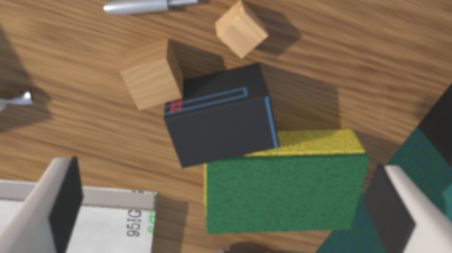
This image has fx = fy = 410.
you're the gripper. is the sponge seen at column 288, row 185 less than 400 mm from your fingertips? Yes.
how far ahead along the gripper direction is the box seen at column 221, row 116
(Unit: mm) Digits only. 102
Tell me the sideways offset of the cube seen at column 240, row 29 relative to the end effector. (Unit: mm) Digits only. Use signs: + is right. 16
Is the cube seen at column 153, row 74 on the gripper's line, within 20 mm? No.
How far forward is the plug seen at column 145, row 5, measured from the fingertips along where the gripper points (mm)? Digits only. 136
